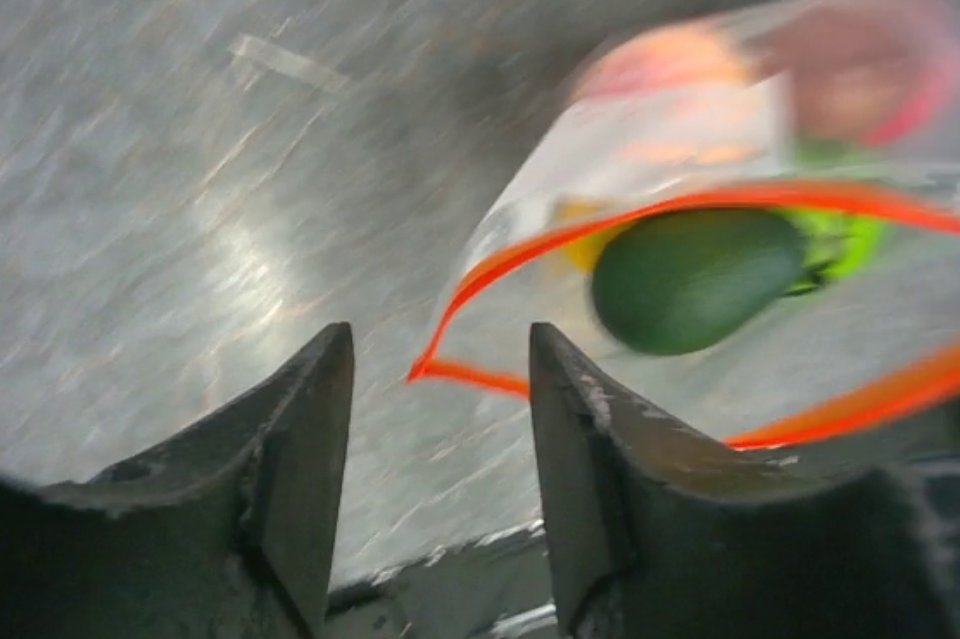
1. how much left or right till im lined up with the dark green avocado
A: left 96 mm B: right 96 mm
B
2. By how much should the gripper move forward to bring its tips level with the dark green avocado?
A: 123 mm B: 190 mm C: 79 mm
C
